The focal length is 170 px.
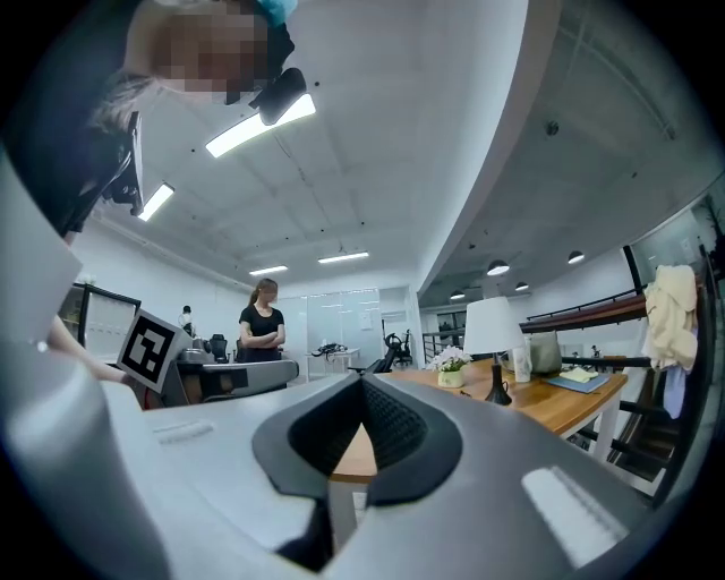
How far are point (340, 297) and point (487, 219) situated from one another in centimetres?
407.2

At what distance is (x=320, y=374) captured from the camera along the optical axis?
3.657m

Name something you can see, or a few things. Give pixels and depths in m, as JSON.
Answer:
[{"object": "lamp", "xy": [489, 330], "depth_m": 0.439}]

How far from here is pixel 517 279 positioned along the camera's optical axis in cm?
491.2

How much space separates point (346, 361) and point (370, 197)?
3.278 meters

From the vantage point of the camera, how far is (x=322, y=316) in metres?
4.623

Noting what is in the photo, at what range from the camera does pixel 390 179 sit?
2.783 meters

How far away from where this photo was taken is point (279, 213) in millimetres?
3382

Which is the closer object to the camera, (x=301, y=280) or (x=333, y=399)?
(x=333, y=399)

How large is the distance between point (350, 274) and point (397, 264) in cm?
134.3

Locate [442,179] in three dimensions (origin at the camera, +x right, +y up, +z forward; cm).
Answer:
(96.0, 135.4, 177.1)

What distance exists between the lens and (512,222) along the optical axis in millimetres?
2965

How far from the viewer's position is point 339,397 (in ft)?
0.277

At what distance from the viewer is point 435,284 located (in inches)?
231.92

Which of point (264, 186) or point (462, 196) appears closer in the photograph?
point (462, 196)

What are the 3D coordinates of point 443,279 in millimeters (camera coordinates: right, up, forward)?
(2866, 395, 5814)

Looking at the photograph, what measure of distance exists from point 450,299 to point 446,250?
3.997 meters
